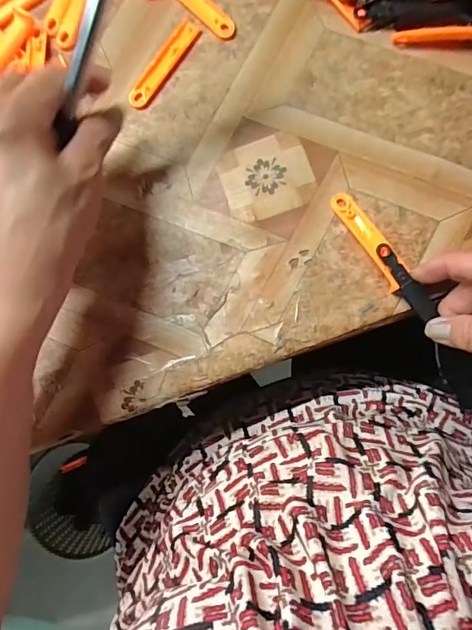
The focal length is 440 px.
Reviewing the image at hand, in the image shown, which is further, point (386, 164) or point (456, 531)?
point (386, 164)

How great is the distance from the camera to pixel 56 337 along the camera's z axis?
1.013 ft

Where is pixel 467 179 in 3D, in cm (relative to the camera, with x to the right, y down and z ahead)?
(15.8, -9.2, 30.2)

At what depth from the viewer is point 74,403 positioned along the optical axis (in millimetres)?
304

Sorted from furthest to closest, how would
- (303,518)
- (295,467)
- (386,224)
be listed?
(386,224)
(295,467)
(303,518)

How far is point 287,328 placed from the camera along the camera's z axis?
0.978ft

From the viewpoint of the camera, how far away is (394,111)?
311mm

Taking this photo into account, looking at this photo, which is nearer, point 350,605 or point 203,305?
point 350,605

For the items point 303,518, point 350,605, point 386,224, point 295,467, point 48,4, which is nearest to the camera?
point 350,605

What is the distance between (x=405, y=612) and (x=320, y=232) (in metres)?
0.219

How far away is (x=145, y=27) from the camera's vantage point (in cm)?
33.6

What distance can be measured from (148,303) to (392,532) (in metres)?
0.201

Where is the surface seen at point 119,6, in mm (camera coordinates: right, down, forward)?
(-88, -234, 336)

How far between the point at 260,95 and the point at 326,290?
0.150 metres

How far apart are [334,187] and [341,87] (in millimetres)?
74

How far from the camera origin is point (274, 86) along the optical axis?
1.051 ft

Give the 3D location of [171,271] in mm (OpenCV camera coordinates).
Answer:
(-46, -30, 310)

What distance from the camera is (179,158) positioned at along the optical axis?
0.320 m

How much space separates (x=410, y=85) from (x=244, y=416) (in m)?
0.284

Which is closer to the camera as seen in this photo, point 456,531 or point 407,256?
point 456,531

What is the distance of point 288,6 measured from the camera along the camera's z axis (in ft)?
1.073

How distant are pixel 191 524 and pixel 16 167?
0.228 meters

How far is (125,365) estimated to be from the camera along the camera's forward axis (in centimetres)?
30.4
